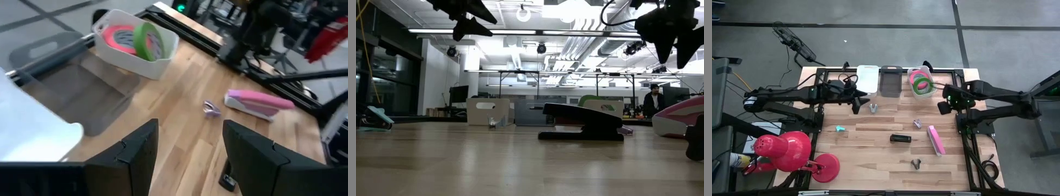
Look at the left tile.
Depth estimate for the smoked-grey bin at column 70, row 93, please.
37.2 centimeters.
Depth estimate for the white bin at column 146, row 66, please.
44.4 centimeters.
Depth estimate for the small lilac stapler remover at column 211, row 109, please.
47.1 centimeters.
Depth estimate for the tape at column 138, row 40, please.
41.6 centimeters.
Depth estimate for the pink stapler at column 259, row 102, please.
48.5 centimeters.
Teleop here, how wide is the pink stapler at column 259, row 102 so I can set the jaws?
7.1 centimeters.
